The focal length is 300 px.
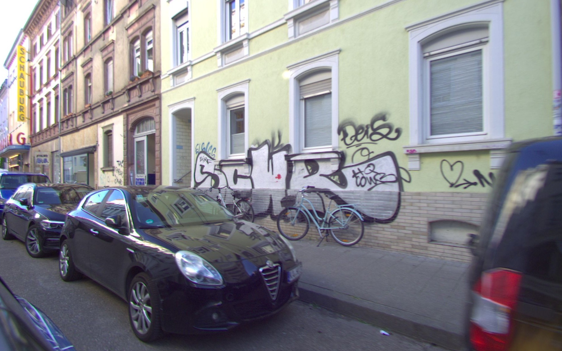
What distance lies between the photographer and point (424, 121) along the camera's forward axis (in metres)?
5.16

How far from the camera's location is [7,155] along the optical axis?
2936cm

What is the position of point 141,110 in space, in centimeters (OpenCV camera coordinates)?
(-570, -255, 1196)

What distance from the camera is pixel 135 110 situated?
12136 mm

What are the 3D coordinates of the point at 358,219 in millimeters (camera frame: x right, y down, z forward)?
(1489, 821, 5689)

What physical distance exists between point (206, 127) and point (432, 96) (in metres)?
6.27

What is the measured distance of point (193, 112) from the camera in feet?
31.2

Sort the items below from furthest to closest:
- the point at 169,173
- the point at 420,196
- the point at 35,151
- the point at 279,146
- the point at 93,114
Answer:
the point at 35,151
the point at 93,114
the point at 169,173
the point at 279,146
the point at 420,196

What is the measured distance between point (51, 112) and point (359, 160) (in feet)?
81.4

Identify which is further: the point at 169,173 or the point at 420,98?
the point at 169,173

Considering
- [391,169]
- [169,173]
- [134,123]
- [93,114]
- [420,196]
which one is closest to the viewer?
[420,196]

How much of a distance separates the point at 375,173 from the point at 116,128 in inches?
495

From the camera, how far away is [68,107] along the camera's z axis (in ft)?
60.7

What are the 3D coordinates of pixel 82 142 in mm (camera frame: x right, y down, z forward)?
(-11318, -1854, 16728)

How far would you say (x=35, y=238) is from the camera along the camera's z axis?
5.73m

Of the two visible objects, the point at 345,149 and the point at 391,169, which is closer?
the point at 391,169

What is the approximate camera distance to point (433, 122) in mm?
5210

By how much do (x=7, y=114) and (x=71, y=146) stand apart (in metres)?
26.9

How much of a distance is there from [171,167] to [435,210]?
28.0ft

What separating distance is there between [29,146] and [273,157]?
94.0 ft

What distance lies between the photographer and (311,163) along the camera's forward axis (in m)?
6.53

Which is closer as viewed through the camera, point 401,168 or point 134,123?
point 401,168

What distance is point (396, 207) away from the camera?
207 inches
